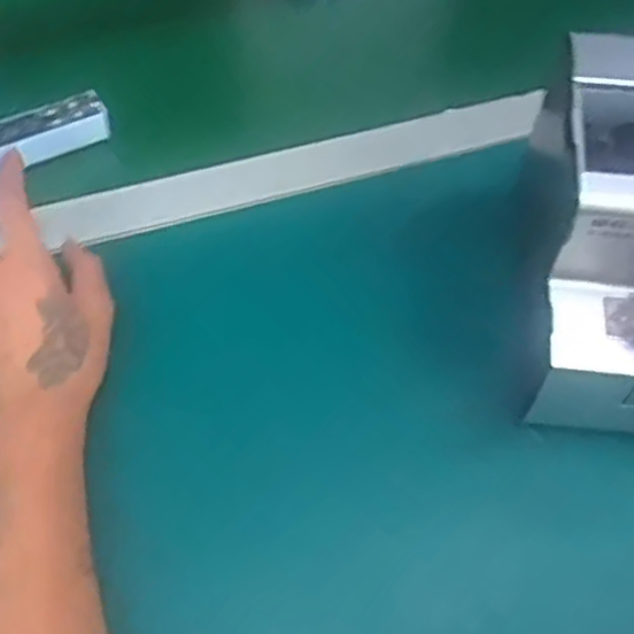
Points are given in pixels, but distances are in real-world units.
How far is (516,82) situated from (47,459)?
32.22 inches

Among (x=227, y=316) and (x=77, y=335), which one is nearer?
(x=77, y=335)

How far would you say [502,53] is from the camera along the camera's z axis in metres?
1.021

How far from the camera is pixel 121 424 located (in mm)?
552

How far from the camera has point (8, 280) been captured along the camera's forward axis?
48.0cm

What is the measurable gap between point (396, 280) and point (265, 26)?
2.431ft

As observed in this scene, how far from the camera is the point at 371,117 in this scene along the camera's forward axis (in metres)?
1.281

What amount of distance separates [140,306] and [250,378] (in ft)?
0.299

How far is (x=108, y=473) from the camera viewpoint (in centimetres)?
54.6

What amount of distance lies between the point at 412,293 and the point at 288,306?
8.8 centimetres

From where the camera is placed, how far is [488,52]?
1041mm

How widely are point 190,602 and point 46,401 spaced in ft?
0.568

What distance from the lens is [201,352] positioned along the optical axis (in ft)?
1.889

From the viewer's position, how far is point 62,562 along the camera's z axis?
0.413 m

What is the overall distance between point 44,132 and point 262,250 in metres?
0.172

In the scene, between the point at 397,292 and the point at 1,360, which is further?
the point at 397,292

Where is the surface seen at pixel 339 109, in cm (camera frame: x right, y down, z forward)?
(3.5, -32.9, 129.6)

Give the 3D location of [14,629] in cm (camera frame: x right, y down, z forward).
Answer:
(-13.7, 14.1, 38.0)

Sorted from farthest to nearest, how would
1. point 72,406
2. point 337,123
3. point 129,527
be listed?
1. point 337,123
2. point 129,527
3. point 72,406

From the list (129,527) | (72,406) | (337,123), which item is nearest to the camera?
(72,406)

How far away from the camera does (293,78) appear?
4.099 ft

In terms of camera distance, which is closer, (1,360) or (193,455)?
(1,360)

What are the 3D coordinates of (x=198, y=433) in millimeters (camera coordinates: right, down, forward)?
(-81, 79, 565)
